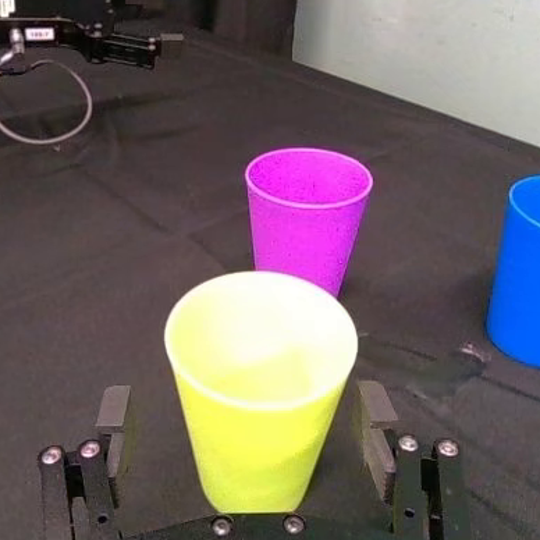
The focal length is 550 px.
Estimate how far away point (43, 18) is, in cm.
41.5
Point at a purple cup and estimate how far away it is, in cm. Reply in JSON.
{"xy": [309, 194], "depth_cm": 31.3}
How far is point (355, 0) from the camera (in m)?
0.927
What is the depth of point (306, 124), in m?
0.541
